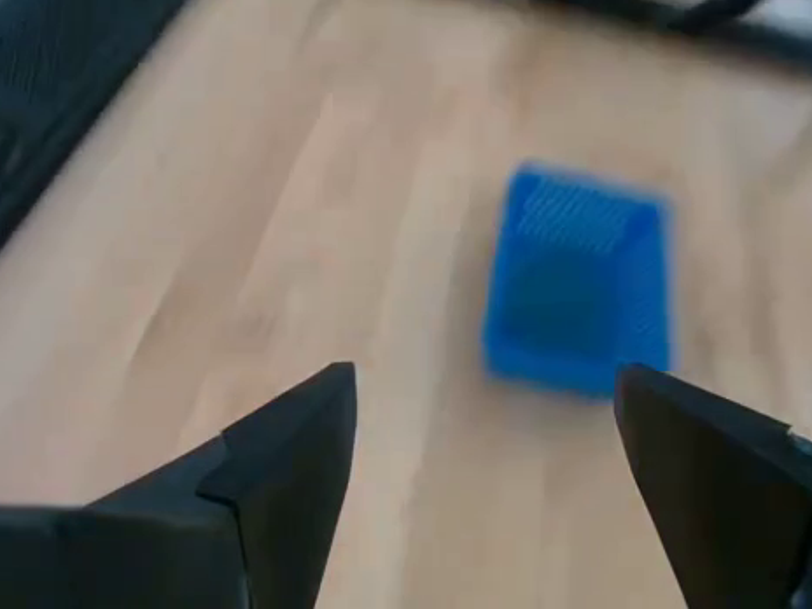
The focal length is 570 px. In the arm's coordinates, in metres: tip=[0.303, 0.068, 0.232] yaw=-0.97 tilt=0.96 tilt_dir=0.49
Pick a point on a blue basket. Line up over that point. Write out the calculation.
Blue basket: at (578, 300)
Going straight down, the gripper lands at: (391, 580)
Offset right in the picture ≈ 0.121 m
Offset up in the picture ≈ 0.178 m
Picture right, in the arm's axes = (cos(yaw), sin(yaw)) = (cos(-0.97), sin(-0.97)) = (0.565, -0.825)
Picture up, in the arm's axes = (-sin(yaw), cos(yaw)) = (0.825, 0.565)
Move = offset right * picture right + offset up * picture up = 0.121 * (0.565, -0.825) + 0.178 * (0.825, 0.565) = (0.215, 0.001) m
New position = tip + move = (0.303, 0.068) + (0.215, 0.001) = (0.518, 0.069) m
Length of the move = sqrt(0.215^2 + 0.001^2) = 0.215 m
Lined up to begin with (within 0.02 m)? 0.215 >= 0.02, so no
